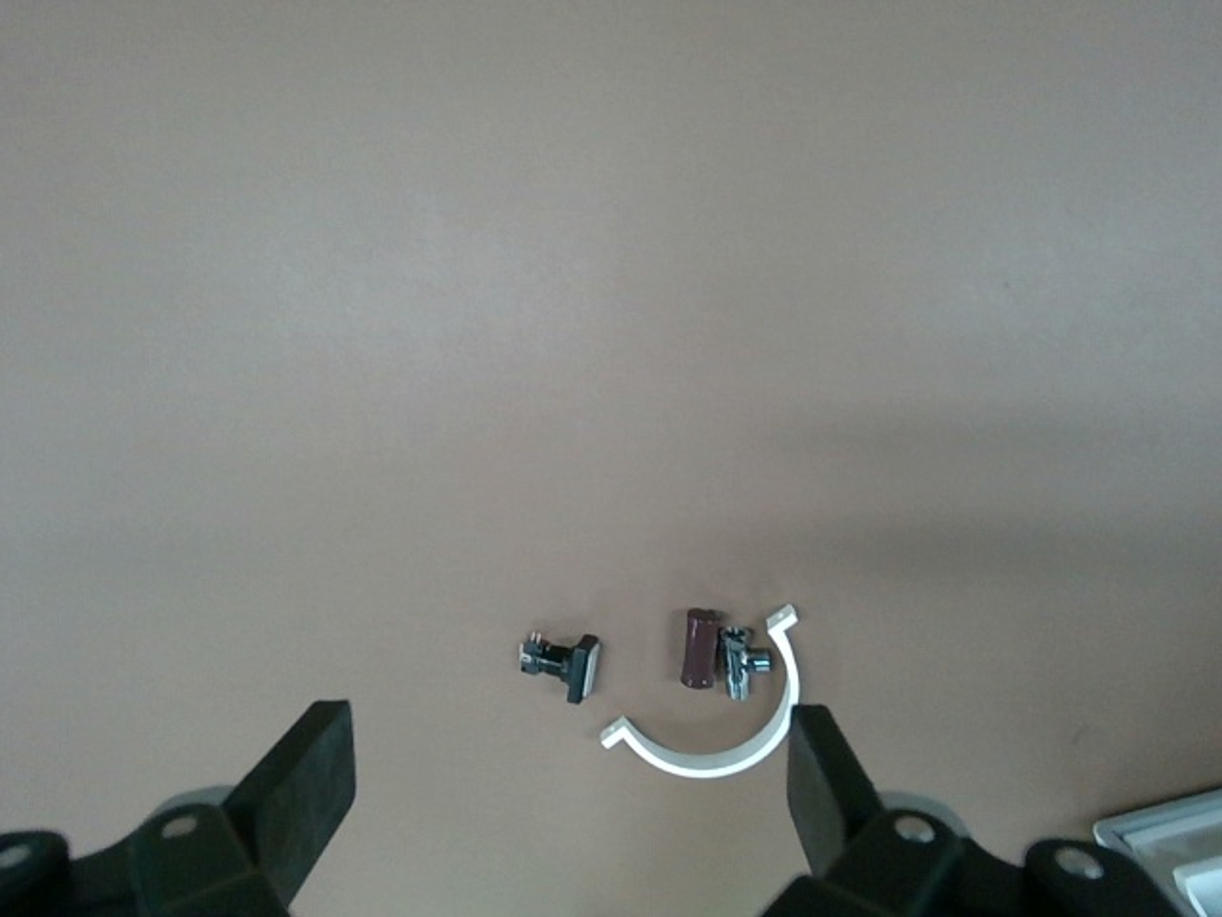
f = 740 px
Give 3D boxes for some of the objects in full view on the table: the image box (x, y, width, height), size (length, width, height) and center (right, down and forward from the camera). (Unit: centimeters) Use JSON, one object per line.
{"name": "black metal connector", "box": [519, 632, 82, 71], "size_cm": [6.5, 4.7, 3.0], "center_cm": [-4.3, 17.4, 62.6]}

